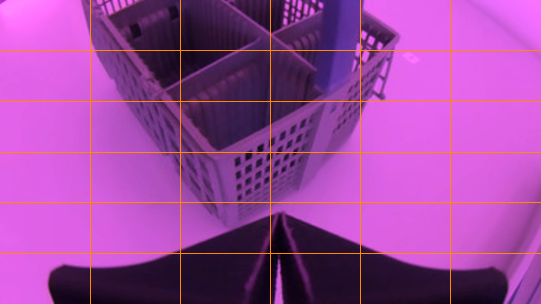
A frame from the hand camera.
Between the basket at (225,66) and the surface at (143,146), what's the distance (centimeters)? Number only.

13.0

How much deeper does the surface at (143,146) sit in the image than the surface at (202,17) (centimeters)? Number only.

4.3

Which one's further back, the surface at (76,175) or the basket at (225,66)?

surface at (76,175)

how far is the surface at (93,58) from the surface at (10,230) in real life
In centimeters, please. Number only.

21.8

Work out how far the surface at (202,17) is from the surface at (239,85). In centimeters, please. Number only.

7.6

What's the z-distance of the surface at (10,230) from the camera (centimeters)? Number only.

22.2

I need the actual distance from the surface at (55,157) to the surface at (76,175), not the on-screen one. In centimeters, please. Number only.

3.7

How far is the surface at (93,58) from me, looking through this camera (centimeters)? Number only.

33.6

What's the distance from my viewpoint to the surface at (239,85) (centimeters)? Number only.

20.3

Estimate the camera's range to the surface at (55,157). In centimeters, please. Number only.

26.5

